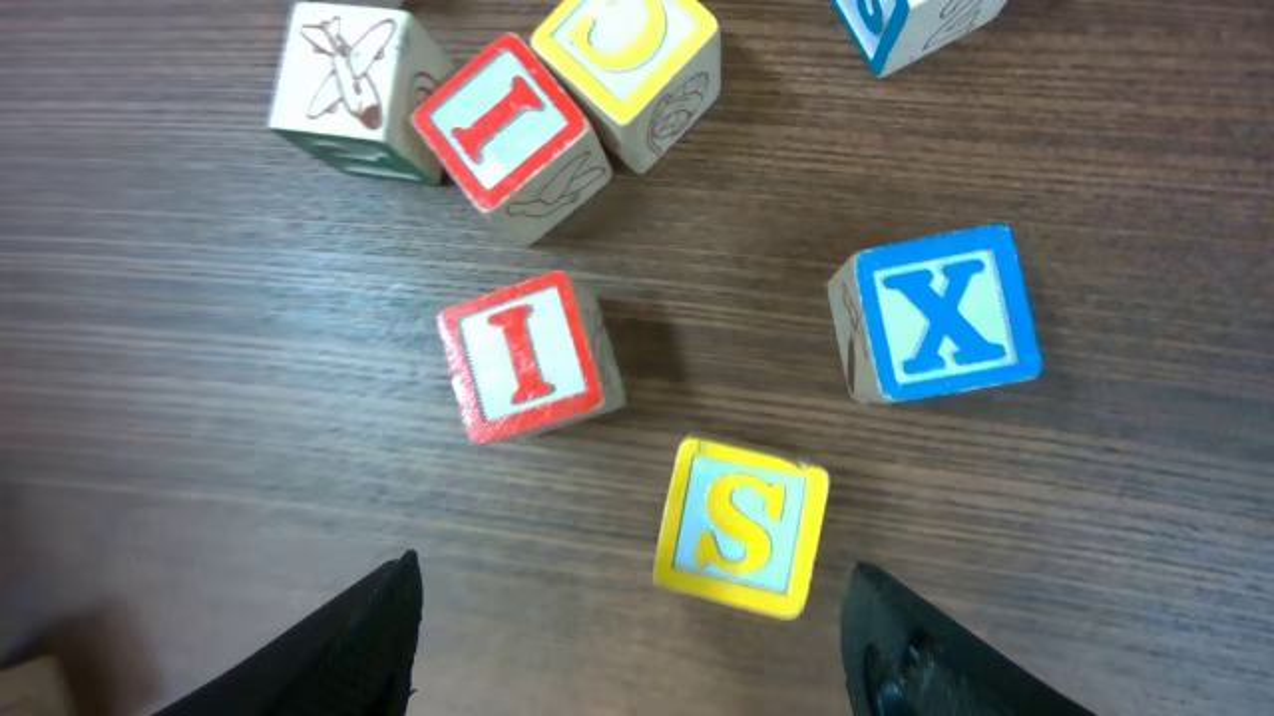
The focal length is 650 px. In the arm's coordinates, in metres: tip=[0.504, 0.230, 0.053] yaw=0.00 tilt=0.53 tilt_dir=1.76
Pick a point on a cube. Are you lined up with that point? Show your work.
Cube: at (737, 549)
Where the gripper would land: (648, 547)
Gap right in the picture ≈ 0.017 m
Gap up in the picture ≈ 0.000 m
Picture right, in the arm's axes = (cos(yaw), sin(yaw)) = (cos(0.00), sin(0.00)) = (1.000, 0.000)
Picture up, in the arm's axes = (-sin(yaw), cos(yaw)) = (0.000, 1.000)
Move = gap right * picture right + gap up * picture up = 0.017 * (1.000, 0.000) + 0.000 * (0.000, 1.000) = (0.017, 0.000) m
Goal = tip + move = (0.504, 0.230) + (0.017, 0.000) = (0.521, 0.230) m
Length of the move = sqrt(0.017^2 + 0.000^2) = 0.017 m
Lined up (within 0.02 m)? 0.017 < 0.02, so yes
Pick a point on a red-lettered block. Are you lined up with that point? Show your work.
Red-lettered block: at (538, 380)
Where the gripper would land: (648, 547)
Gap right in the picture ≈ -0.022 m
Gap up in the picture ≈ 0.033 m
Picture right, in the arm's axes = (cos(yaw), sin(yaw)) = (cos(0.00), sin(0.00)) = (1.000, 0.000)
Picture up, in the arm's axes = (-sin(yaw), cos(yaw)) = (0.000, 1.000)
Move = gap right * picture right + gap up * picture up = -0.022 * (1.000, 0.000) + 0.033 * (0.000, 1.000) = (-0.022, 0.033) m
Goal = tip + move = (0.504, 0.230) + (-0.022, 0.033) = (0.482, 0.263) m
Length of the move = sqrt((-0.022)^2 + 0.033^2) = 0.040 m
Lined up (within 0.02 m)? 0.040 >= 0.02, so no
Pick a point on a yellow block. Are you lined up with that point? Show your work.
Yellow block: at (622, 70)
Where the gripper would land: (648, 547)
Gap right in the picture ≈ -0.005 m
Gap up in the picture ≈ 0.097 m
Picture right, in the arm's axes = (cos(yaw), sin(yaw)) = (cos(0.00), sin(0.00)) = (1.000, 0.000)
Picture up, in the arm's axes = (-sin(yaw), cos(yaw)) = (0.000, 1.000)
Move = gap right * picture right + gap up * picture up = -0.005 * (1.000, 0.000) + 0.097 * (0.000, 1.000) = (-0.005, 0.097) m
Goal = tip + move = (0.504, 0.230) + (-0.005, 0.097) = (0.499, 0.327) m
Length of the move = sqrt((-0.005)^2 + 0.097^2) = 0.097 m
Lined up (within 0.02 m)? 0.097 >= 0.02, so no
